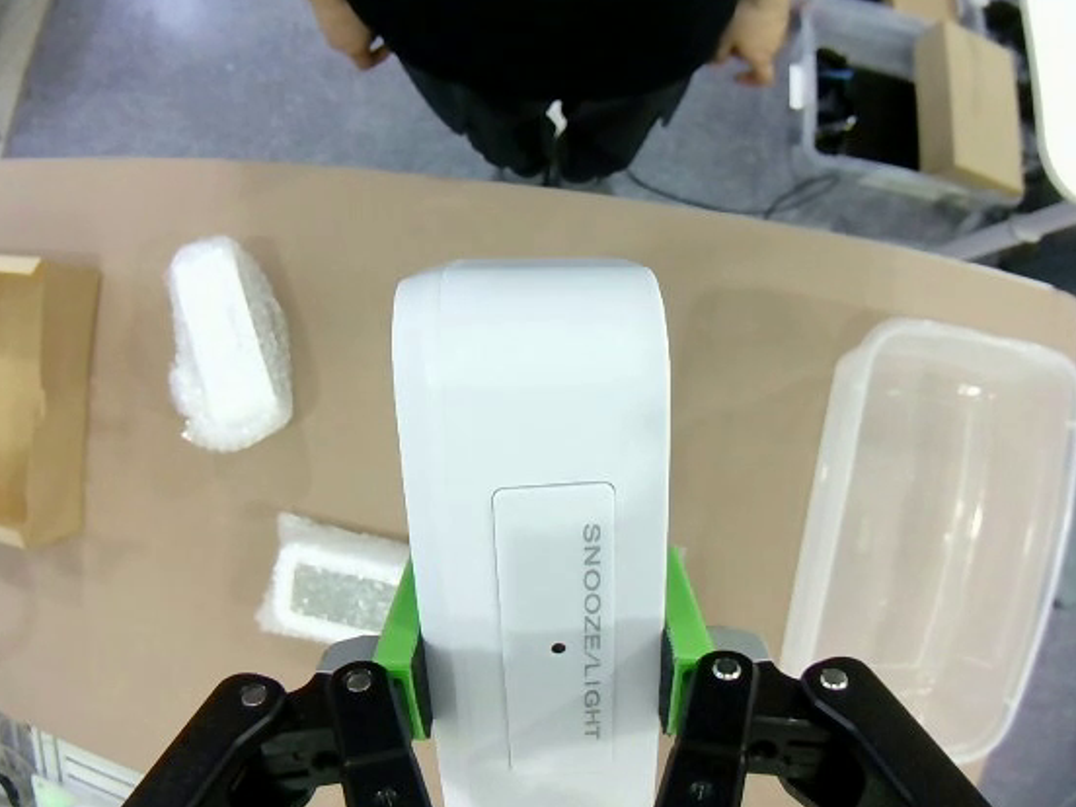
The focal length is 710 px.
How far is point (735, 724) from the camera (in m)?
0.091
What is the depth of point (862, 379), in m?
0.434
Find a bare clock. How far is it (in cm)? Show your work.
Pixel: (531, 437)
Edge pixels: (412, 544), (665, 544)
Apparent span = 665 − 412 = 253 px
Actual span ≈ 4.1 cm
Distance = focal length × actual span ÷ apparent span = 710 × 4.1 ÷ 253 = 11.5 cm
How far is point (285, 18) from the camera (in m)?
1.439
